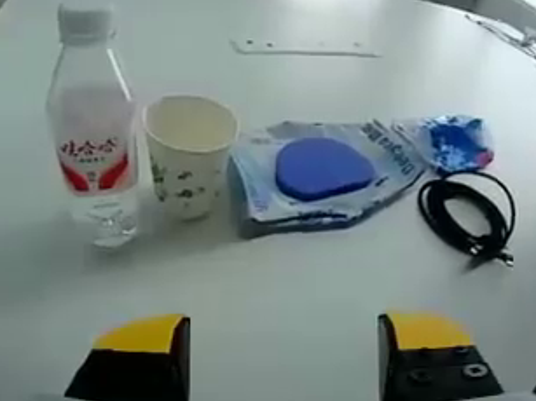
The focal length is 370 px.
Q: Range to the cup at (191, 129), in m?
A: ~0.287 m.
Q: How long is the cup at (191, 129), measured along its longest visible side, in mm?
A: ~97 mm.
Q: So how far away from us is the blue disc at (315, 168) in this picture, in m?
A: ~0.362 m.
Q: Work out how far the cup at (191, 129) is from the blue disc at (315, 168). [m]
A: ~0.132 m.
